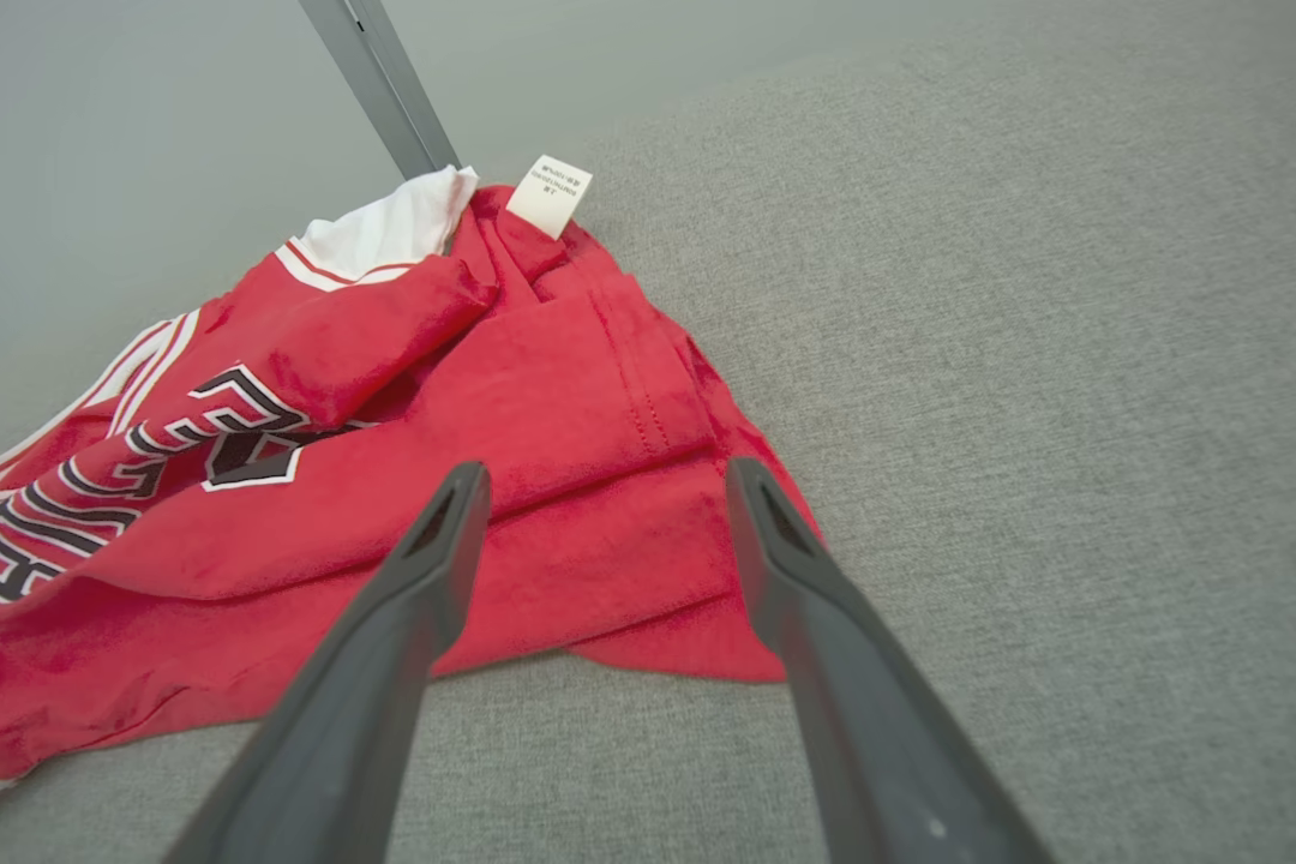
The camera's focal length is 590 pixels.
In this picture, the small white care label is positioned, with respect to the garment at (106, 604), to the right.
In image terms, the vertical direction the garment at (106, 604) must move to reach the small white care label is up.
